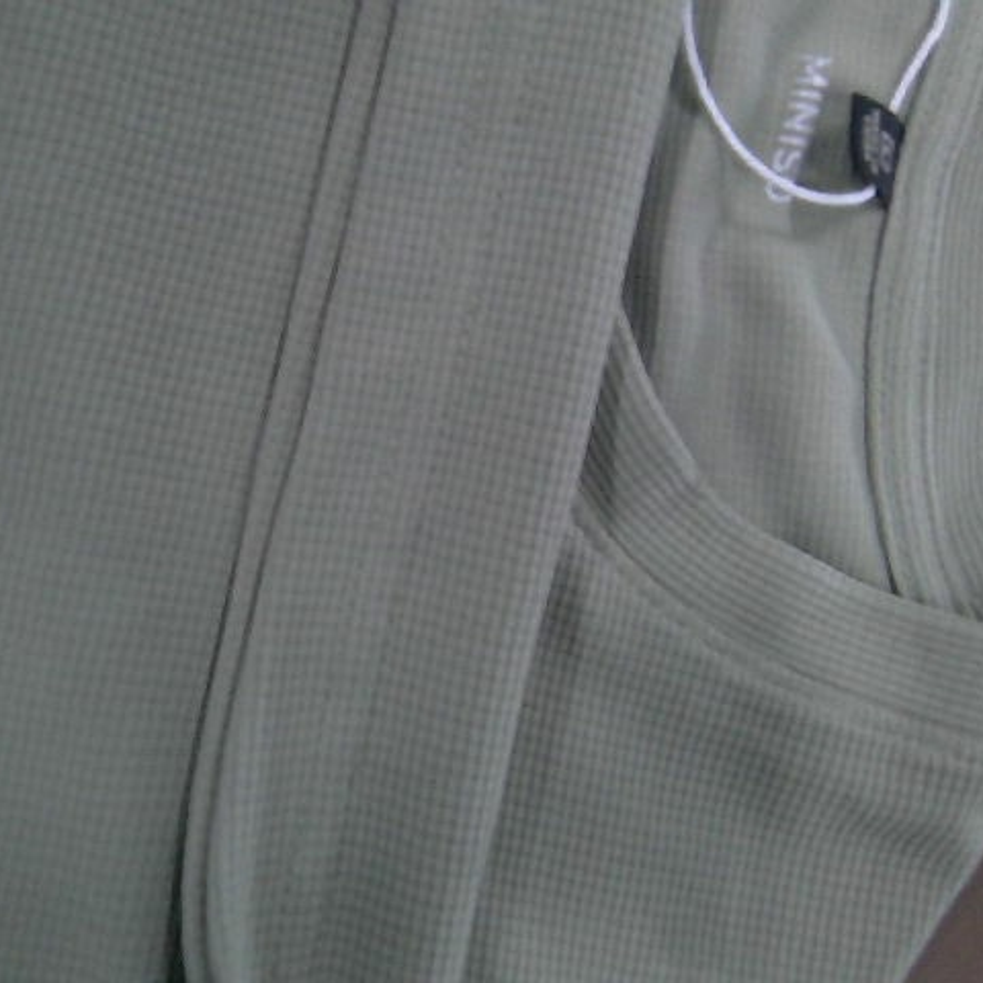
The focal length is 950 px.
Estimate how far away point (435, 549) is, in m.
0.145
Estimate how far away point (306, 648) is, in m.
0.143
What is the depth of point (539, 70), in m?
0.146
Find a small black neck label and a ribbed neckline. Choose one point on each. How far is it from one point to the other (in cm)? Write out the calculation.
Small black neck label: pixel (875, 127), depth ≈ 15.8 cm
Ribbed neckline: pixel (906, 650), depth ≈ 15.8 cm
Offset across the image ≈ 8.7 cm
Depth offset = 15.8 − 15.8 = 0.0 cm
Distance = √(offset across the image² + depth offset²) = √(8.7² + 0.0²) = 8.7 cm
